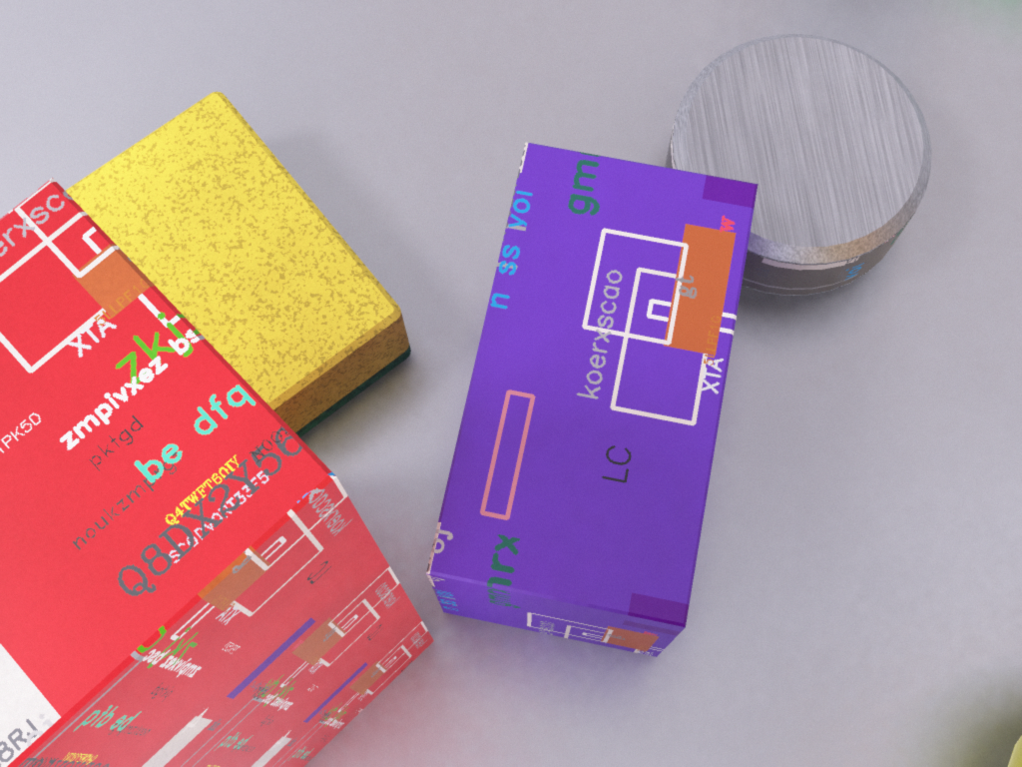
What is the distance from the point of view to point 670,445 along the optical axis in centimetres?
33.5

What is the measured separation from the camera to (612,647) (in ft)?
1.28

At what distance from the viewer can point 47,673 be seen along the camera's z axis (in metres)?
0.18

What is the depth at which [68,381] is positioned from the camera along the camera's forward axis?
0.19 meters

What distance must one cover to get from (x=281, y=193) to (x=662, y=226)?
0.12 m

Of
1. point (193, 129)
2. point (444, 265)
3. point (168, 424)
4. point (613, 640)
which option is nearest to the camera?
point (168, 424)

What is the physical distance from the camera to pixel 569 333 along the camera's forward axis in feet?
1.13

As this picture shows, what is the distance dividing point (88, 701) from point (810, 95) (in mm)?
316

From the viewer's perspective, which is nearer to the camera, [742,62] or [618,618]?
[618,618]

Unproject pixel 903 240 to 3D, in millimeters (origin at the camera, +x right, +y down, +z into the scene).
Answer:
(137, -50, 435)

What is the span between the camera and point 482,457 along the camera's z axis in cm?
33.4

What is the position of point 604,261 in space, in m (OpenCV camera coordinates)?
(0.026, -0.034, 0.352)

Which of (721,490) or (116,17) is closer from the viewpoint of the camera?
(721,490)

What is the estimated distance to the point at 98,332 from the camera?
0.642ft

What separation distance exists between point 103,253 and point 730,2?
326 mm

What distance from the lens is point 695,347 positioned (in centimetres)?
34.3

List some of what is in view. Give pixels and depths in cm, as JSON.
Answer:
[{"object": "can", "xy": [807, 156], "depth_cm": 40.6}, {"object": "box", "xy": [595, 401], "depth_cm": 33.9}]

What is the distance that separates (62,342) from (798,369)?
0.28 metres
